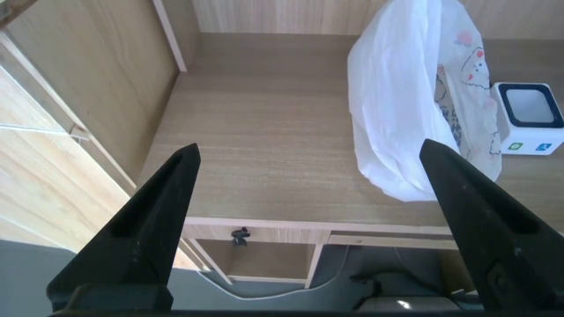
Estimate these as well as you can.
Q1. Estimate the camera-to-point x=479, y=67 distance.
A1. 46.4cm

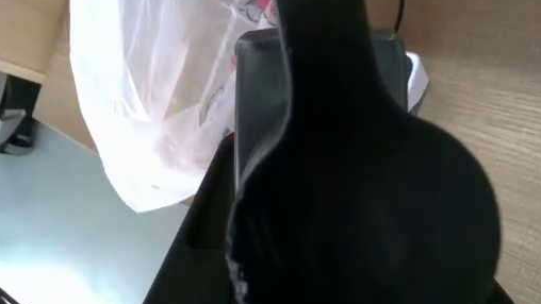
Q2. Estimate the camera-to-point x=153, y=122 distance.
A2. 42.7cm

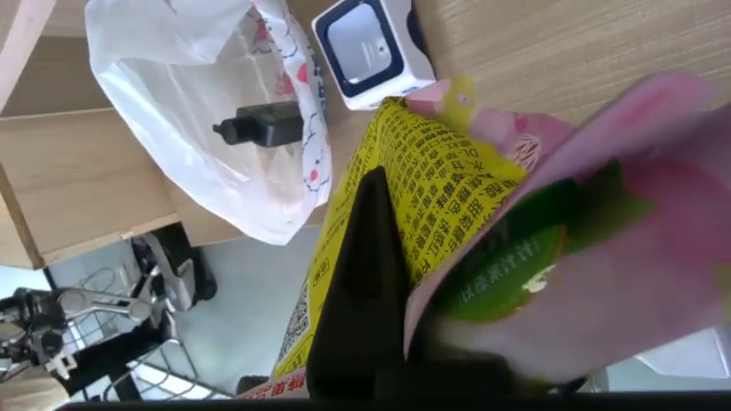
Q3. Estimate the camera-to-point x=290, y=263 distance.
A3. 181.4cm

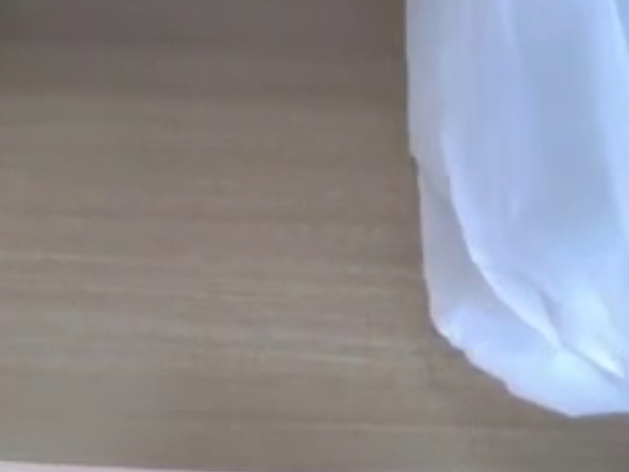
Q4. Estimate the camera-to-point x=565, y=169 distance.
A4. 39.0cm

